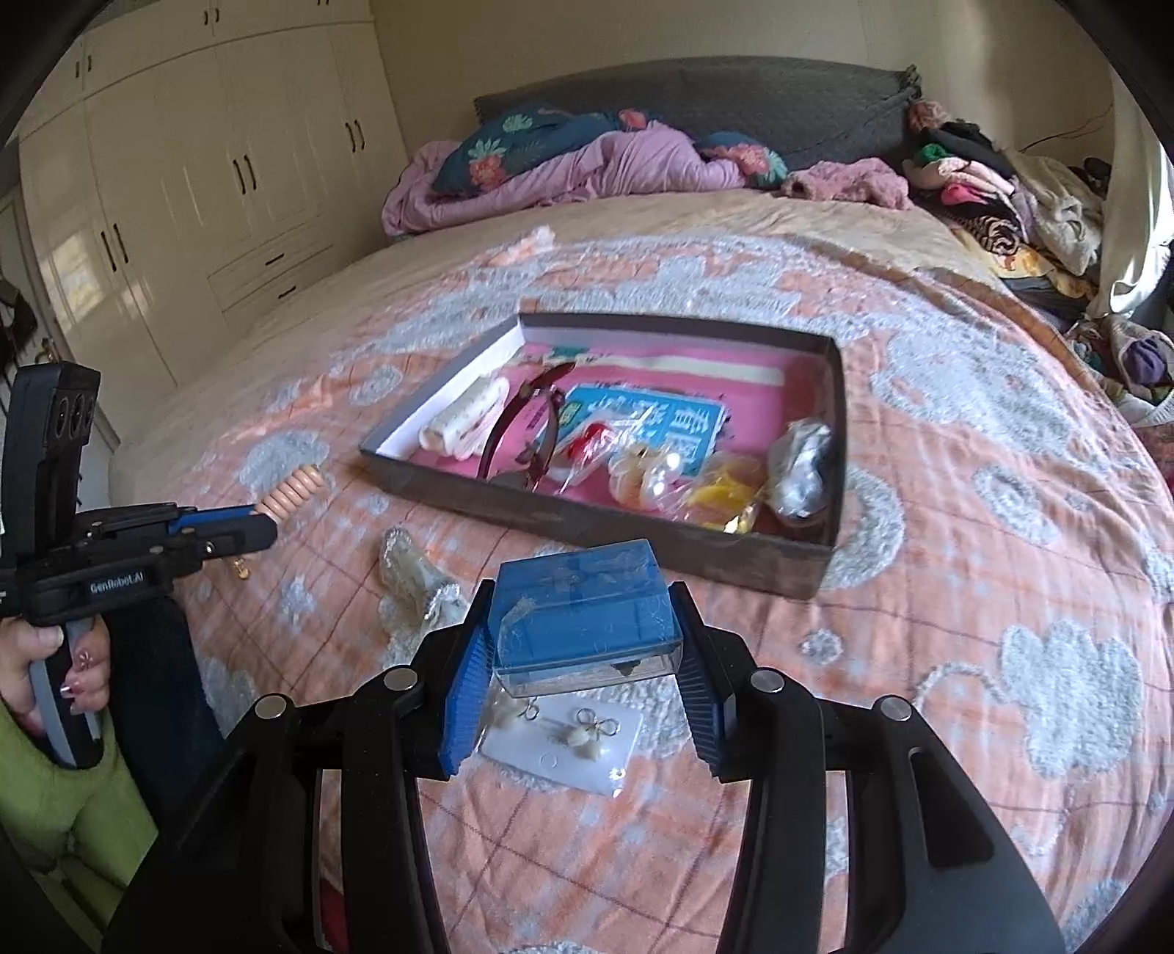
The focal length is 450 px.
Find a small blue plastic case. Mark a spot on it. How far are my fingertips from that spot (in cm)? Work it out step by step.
Where the fingertips would meet: at (586, 606), depth ≈ 12.9 cm
Small blue plastic case: at (588, 617), depth ≈ 10.2 cm
Forward = object depth − fingertip depth = 10.2 − 12.9 = -2.7 cm
Right of the fingertips ≈ 0.0 cm
Down from the fingertips ≈ -0.5 cm
Straight-line distance = √(forward² + right² + down²) = √((-2.7)² + 0.0² + (-0.5)²) = 2.7 cm
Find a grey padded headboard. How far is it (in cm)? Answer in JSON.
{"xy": [808, 127], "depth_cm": 124.0}
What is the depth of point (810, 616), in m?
0.19
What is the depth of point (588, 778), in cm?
15.2
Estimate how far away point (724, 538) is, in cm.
19.3
